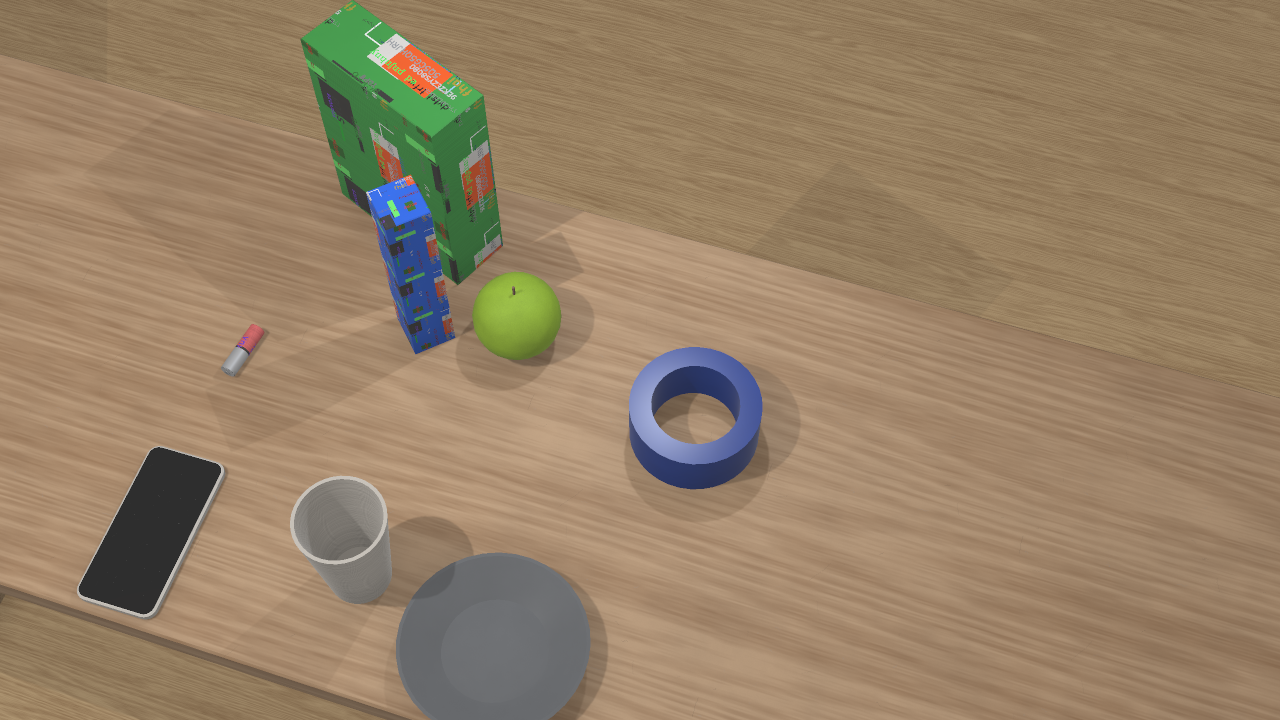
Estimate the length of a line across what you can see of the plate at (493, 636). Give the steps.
Actual span ≈ 15.4 cm
Opposite edges: (397, 636), (589, 636)
Apparent span = 589 − 397 = 192 px
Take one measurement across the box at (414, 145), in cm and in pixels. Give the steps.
Actual span ≈ 21.4 cm
Opposite edges: (306, 59), (498, 212)
Apparent span = √((498 − 306)² + (212 − 59)²) = 246 px
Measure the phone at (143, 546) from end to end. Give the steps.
Actual span ≈ 14.6 cm
Opposite edges: (112, 609), (189, 454)
Apparent span = √((189 − 112)² + (609 − 454)²) = 173 px
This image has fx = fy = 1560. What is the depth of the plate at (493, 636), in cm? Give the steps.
Depth = focal length × actual span / apparent span = 1560 × 15.4 / 192 = 125.1 cm
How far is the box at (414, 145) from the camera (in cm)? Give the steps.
Depth = focal length × actual span / apparent span = 1560 × 21.4 / 246 = 135.7 cm
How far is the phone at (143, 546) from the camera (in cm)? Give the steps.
Depth = focal length × actual span / apparent span = 1560 × 14.6 / 173 = 131.7 cm
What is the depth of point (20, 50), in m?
2.781
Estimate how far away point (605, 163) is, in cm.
265.5
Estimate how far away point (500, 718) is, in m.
1.225
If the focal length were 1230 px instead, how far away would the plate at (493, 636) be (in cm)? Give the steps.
Depth = focal length × actual span / apparent span = 1230 × 15.4 / 192 = 98.7 cm
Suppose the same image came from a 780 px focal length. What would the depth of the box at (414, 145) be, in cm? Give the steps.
Depth = focal length × actual span / apparent span = 780 × 21.4 / 246 = 67.9 cm
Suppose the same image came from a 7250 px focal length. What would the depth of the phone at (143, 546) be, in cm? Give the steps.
Depth = focal length × actual span / apparent span = 7250 × 14.6 / 173 = 611.8 cm
